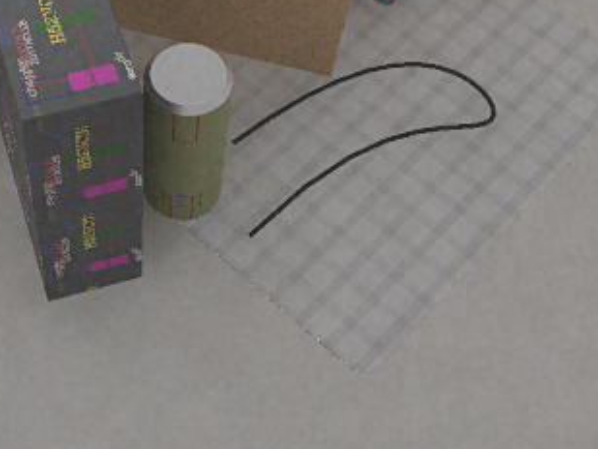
Depth to the box at x=60, y=89, please.
=> 582 mm
What is the distance between the camera and the can at x=184, y=128?
=> 692 mm
Tell me the distance between the camera and the surface at x=47, y=39.
=> 597 mm
How far from the camera would you say the surface at x=209, y=76 is?
=> 689 mm
Okay, the surface at x=209, y=82 versus the surface at x=134, y=8: which one's closer to the camera?
=> the surface at x=209, y=82
Camera distance of the surface at x=175, y=177?
=> 741 mm
If I drew a straight line from the can at x=184, y=128 to the box at x=60, y=89, how long would it be?
=> 122 mm
